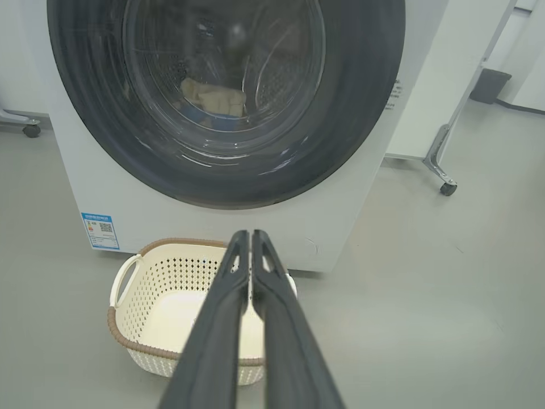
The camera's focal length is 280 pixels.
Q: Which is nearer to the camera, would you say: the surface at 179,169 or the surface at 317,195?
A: surface at 179,169
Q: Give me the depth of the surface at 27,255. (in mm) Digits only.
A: 634
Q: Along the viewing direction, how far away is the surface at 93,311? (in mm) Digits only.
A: 555
